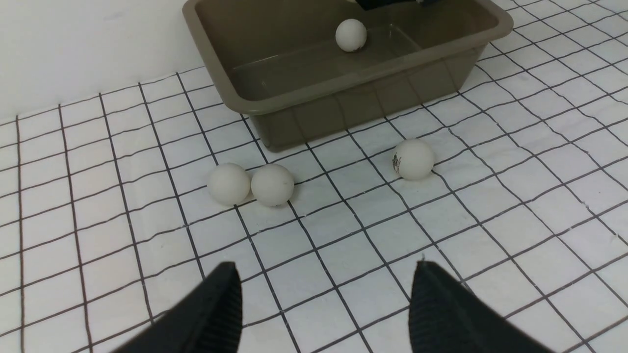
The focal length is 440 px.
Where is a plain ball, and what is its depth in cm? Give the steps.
Position in the image: (413, 158)
Endpoints: (392, 159), (434, 159)
Apparent size = 434 - 392 = 42 px
Physical size ≈ 3.9 cm
Depth = focal length × physical size / apparent size = 440 × 3.9 / 42 = 40.9 cm
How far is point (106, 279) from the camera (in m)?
0.384
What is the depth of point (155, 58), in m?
0.551
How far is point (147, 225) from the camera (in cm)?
42.0
